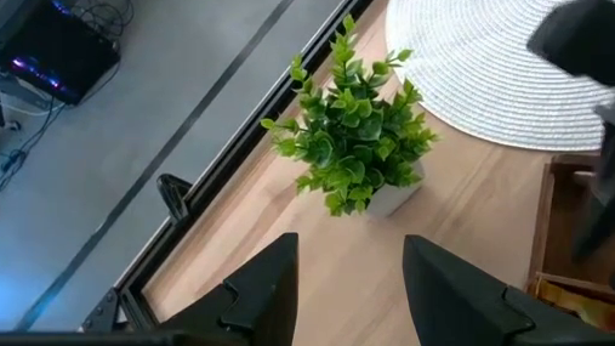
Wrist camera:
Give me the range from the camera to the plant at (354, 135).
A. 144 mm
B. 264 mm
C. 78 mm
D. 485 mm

B

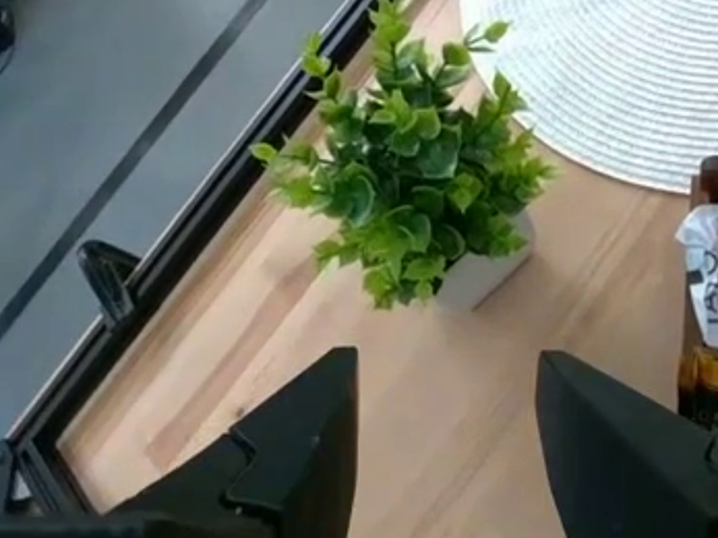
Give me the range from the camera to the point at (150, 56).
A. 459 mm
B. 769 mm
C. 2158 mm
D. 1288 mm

C

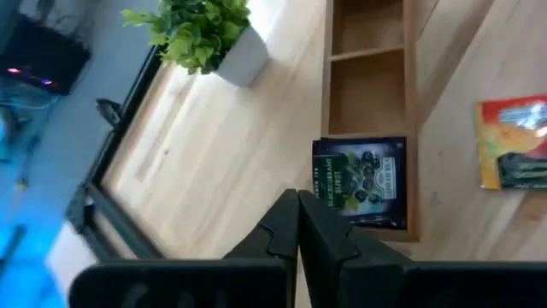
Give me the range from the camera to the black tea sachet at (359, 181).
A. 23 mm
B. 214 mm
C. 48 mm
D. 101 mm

B

